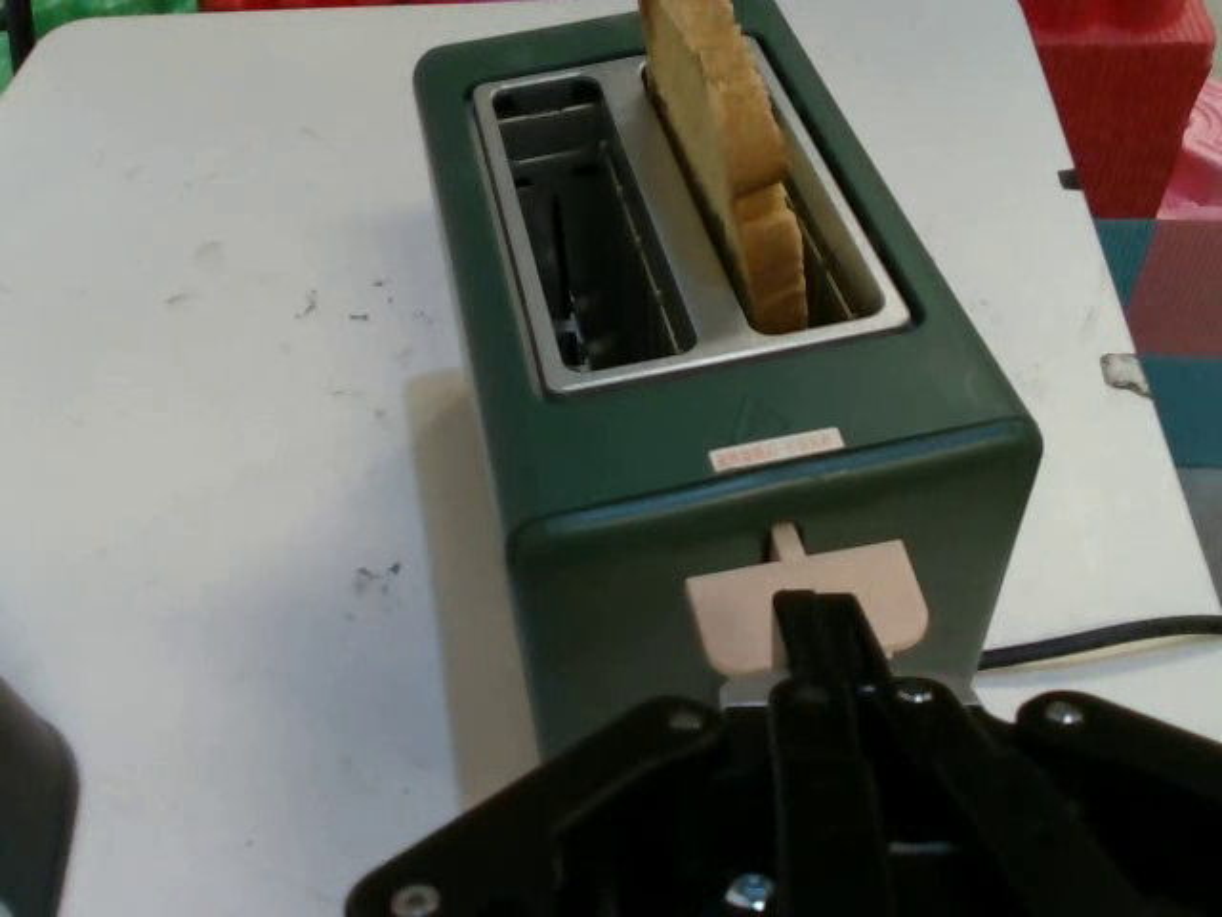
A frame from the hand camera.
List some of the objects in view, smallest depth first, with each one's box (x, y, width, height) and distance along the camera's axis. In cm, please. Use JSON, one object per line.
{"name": "green toaster", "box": [414, 0, 627, 753], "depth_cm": 26.8}
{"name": "bread slice", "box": [640, 0, 168, 334], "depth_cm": 28.0}
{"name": "red box", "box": [1023, 0, 191, 218], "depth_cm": 83.8}

